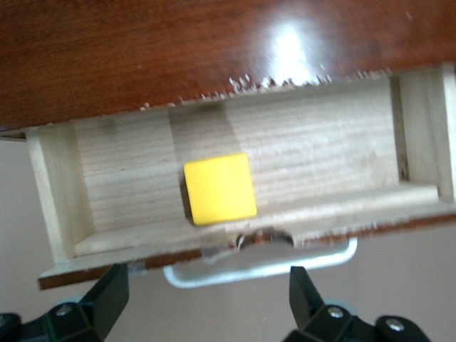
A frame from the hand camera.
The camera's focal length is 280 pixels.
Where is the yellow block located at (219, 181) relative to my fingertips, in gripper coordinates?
Right: 0.3cm, up: 4.7cm, forward: 5.2cm.

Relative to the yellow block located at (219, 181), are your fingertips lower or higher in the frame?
Lower.

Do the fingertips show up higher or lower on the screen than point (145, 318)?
Higher.

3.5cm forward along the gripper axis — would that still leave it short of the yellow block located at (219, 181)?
Yes.

